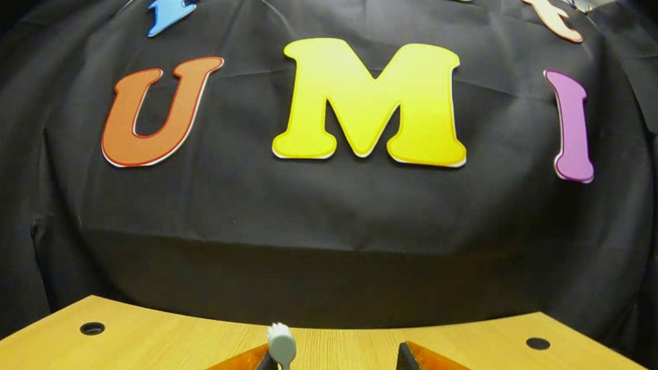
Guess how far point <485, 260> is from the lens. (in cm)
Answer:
Approximately 38.4 cm.
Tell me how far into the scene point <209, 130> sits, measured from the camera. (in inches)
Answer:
Approximately 16.7 in.
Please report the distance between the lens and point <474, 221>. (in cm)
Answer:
Approximately 38.9 cm.
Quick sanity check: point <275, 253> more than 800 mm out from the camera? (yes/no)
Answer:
No.
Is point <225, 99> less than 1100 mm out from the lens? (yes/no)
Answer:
Yes.
